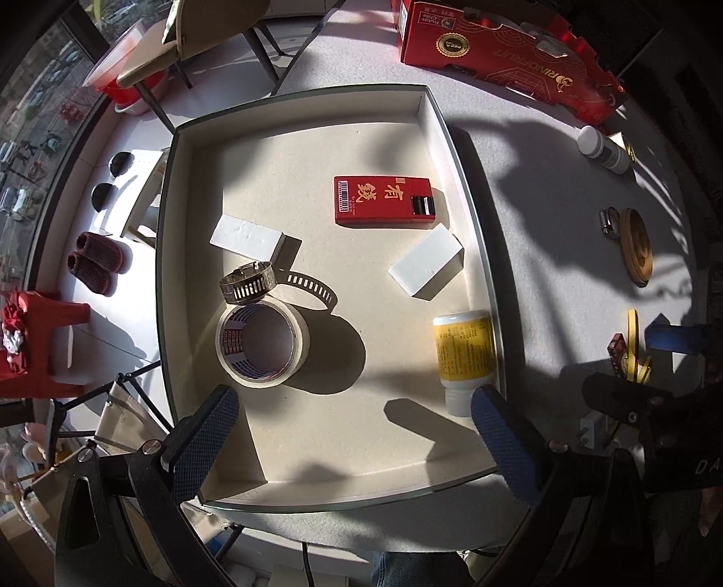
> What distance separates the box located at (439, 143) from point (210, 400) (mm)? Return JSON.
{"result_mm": 217}
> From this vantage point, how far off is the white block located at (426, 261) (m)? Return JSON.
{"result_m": 0.177}
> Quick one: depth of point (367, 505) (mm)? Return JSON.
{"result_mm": 139}
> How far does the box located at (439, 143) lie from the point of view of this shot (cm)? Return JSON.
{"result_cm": 17.7}
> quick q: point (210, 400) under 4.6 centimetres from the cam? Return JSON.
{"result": false}
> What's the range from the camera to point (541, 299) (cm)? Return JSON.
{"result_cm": 19.2}
